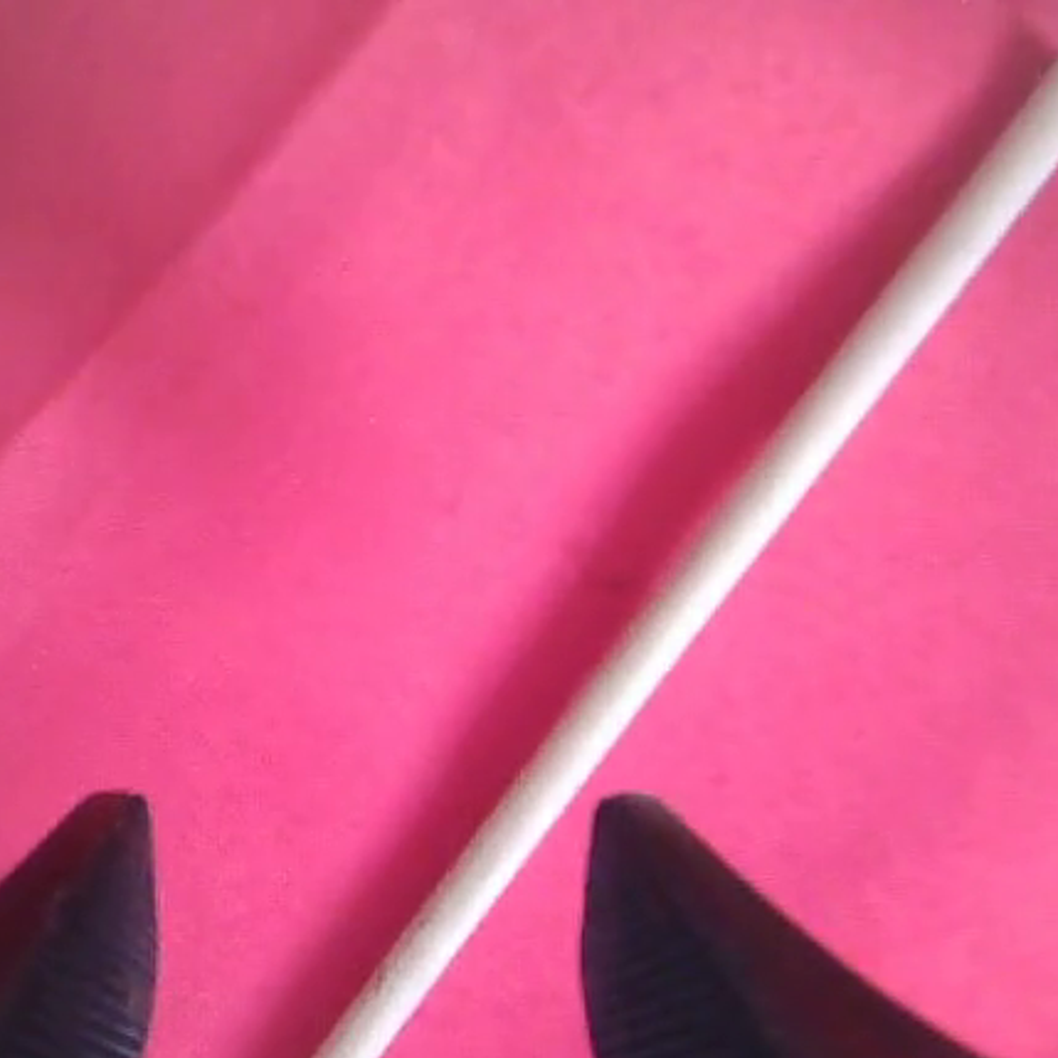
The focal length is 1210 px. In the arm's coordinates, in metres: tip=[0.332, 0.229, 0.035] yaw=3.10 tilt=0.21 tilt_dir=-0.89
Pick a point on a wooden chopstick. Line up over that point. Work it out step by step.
Wooden chopstick: pixel (691, 595)
Where the gripper would land: (417, 728)
Error right in the picture ≈ 0.035 m
Error up in the picture ≈ 0.020 m
Picture right, in the arm's axes = (cos(yaw), sin(yaw)) = (cos(3.10), sin(3.10)) = (-0.999, 0.042)
Picture up, in the arm's axes = (-sin(yaw), cos(yaw)) = (-0.042, -0.999)
Move = error right × picture right + error up × picture up = 0.035 × (-0.999, 0.042) + 0.020 × (-0.042, -0.999) = (-0.036, -0.019) m
New position = tip + move = (0.332, 0.229) + (-0.036, -0.019) = (0.296, 0.210) m
Distance to move = √((-0.036)² + (-0.019)²) = 0.041 m
Lined up before the move (within 0.02 m)? 0.041 ≥ 0.02, so no
